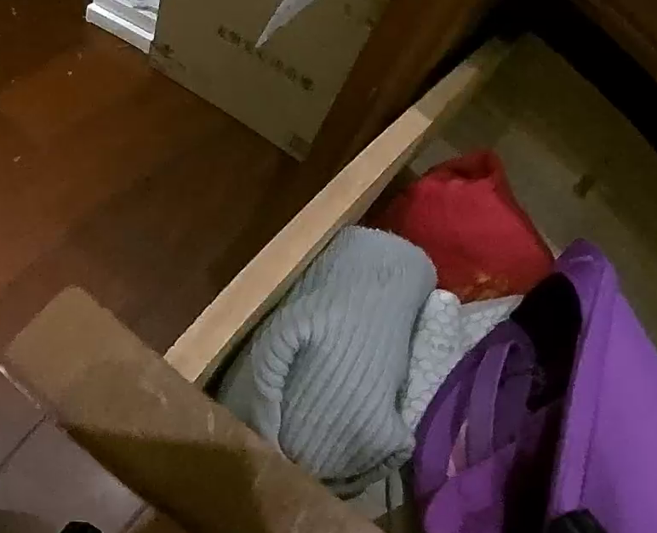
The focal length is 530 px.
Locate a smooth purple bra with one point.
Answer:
[625,406]

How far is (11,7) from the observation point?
0.591 m

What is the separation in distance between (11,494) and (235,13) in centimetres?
49.0

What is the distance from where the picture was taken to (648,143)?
0.268 m

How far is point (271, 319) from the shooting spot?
0.136m

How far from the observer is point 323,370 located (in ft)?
0.397

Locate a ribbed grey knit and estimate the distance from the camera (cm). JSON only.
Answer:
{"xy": [344, 356], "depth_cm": 12.3}

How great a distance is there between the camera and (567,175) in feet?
1.042

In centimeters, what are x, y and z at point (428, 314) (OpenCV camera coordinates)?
(3.3, 1.6, 17.4)

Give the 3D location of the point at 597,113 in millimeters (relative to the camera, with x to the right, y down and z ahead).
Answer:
(158, -99, 277)

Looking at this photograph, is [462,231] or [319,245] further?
[462,231]

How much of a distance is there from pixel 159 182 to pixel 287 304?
433 millimetres

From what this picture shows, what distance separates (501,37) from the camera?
0.814 ft

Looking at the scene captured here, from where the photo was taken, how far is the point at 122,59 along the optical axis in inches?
23.47

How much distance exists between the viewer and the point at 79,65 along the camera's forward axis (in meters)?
0.571

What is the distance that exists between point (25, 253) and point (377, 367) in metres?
0.436

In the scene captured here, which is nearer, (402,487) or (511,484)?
(511,484)

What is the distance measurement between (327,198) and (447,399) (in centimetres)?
7.2

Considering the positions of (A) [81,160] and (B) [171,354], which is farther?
(A) [81,160]
